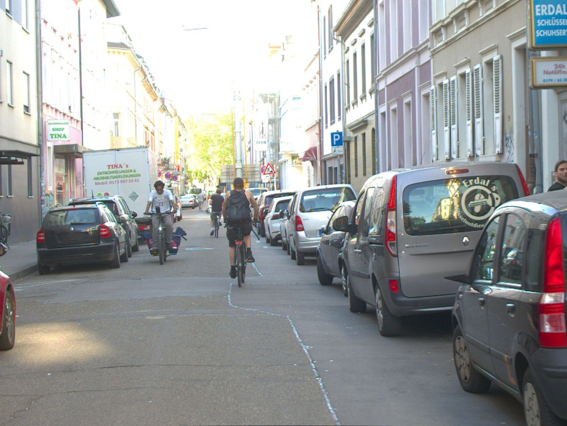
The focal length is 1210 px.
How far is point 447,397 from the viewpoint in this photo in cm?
922

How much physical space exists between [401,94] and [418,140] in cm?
326

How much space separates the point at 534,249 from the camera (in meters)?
7.09

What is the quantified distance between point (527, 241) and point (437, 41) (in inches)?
937

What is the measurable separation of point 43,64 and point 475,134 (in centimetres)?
2088

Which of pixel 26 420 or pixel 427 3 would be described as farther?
pixel 427 3

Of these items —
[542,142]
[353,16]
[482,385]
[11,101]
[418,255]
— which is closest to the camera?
[482,385]

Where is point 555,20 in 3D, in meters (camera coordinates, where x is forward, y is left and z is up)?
(16.90, -3.79, 2.66)

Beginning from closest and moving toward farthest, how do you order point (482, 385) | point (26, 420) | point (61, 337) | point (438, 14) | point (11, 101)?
1. point (26, 420)
2. point (482, 385)
3. point (61, 337)
4. point (438, 14)
5. point (11, 101)

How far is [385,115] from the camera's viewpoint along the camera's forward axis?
41.8 m

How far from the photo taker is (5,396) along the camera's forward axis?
9650 millimetres

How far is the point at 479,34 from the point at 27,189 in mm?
18289

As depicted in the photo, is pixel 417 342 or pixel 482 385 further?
pixel 417 342

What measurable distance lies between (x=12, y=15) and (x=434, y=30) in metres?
13.3

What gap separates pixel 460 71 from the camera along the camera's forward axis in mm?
28097

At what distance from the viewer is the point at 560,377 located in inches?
267

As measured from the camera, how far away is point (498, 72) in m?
24.2

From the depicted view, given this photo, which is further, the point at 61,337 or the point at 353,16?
the point at 353,16

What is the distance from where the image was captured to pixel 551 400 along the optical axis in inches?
270

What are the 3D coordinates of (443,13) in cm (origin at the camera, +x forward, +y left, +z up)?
(3010, -397, 490)

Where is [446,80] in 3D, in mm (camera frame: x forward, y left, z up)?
(30062, -4032, 3266)

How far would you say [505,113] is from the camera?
24247 mm

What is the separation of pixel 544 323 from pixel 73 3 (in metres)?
47.4
